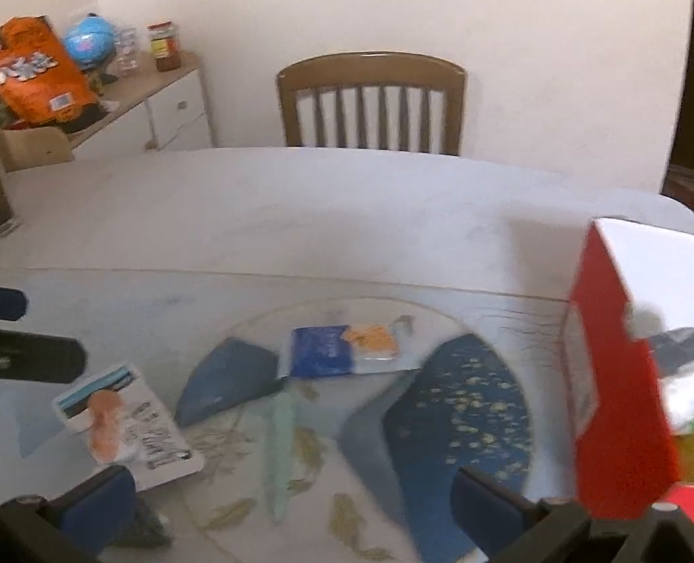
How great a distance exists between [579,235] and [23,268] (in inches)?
24.58

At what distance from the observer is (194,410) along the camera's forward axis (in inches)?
12.81

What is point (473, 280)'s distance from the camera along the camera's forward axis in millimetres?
437

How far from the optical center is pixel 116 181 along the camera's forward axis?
65.3 centimetres

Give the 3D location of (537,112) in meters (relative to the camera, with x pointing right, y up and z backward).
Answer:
(0.494, 0.448, -1.174)

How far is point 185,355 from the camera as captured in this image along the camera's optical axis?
0.368 m

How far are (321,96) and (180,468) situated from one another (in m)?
1.090

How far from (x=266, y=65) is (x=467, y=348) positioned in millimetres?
1096

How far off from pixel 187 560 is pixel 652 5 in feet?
4.589

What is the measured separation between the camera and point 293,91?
112.6 cm

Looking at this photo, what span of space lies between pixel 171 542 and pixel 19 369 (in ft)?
0.464

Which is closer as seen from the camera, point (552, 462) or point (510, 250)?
point (552, 462)

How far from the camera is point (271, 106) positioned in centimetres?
129.0

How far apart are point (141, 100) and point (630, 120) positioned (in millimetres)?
1195

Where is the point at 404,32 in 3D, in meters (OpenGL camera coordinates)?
(0.153, 0.618, -1.119)

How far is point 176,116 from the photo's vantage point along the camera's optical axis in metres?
1.143

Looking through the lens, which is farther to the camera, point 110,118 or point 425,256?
point 110,118

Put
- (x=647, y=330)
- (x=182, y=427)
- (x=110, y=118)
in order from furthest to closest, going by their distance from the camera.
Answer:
(x=110, y=118)
(x=647, y=330)
(x=182, y=427)

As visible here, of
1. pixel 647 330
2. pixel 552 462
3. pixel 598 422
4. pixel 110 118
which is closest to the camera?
pixel 598 422

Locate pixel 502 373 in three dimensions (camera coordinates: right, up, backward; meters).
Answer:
(0.114, -0.064, -0.347)

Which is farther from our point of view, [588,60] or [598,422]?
[588,60]

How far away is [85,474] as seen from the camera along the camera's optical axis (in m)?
0.278

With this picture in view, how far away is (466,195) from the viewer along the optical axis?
0.564m
